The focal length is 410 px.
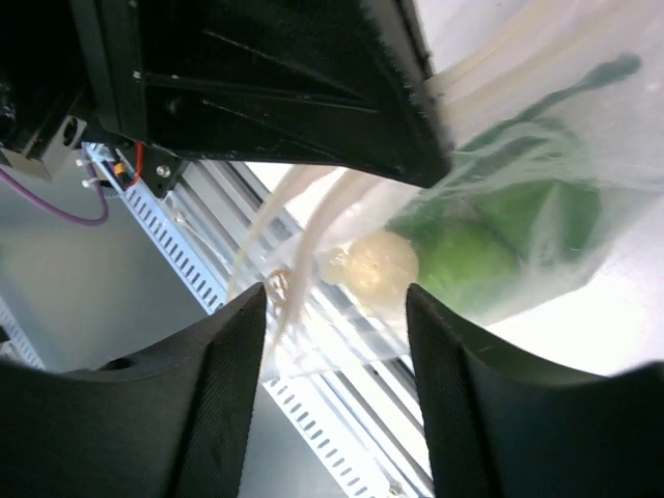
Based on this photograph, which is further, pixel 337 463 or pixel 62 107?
pixel 337 463

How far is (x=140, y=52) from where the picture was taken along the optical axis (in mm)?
81

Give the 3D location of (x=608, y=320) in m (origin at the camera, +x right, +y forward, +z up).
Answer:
(0.196, 0.289, -0.049)

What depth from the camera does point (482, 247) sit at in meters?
0.273

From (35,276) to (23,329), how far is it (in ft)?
0.354

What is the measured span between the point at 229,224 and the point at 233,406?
1.146 feet

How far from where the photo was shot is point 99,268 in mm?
539

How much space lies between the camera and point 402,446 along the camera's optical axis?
0.376m

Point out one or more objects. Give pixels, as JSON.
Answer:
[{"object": "lime-green ball", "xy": [472, 254]}]

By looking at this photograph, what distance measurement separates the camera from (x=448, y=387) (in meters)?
0.087

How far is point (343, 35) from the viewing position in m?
0.085

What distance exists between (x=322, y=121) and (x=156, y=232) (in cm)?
42.7

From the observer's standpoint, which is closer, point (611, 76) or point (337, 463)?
point (611, 76)

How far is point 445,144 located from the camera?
116 millimetres

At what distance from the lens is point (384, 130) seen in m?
0.108

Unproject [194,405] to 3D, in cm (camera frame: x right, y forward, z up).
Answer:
(-2.6, 7.2, -2.8)

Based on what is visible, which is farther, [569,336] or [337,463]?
[337,463]

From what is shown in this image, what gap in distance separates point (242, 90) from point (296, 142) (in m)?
0.020
